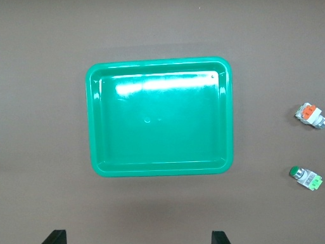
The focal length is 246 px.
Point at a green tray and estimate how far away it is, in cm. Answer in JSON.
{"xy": [160, 121], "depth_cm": 59.2}
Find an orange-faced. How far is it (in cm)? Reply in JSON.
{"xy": [312, 114], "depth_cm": 54.5}
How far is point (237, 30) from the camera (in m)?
0.558
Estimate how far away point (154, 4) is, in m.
0.563
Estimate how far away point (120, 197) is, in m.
0.616
